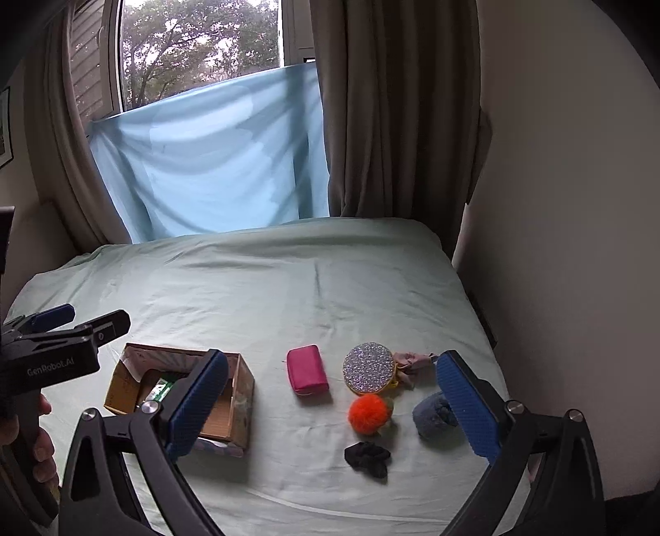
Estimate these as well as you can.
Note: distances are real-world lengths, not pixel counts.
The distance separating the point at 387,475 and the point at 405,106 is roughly 942 mm.
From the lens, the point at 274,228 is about 817 mm away.
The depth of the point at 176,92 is 691 mm.
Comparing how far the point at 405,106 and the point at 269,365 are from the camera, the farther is the point at 405,106.
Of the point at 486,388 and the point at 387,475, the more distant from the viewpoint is the point at 387,475.
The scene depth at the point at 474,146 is 646 mm.
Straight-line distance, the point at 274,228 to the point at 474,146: 729 mm.
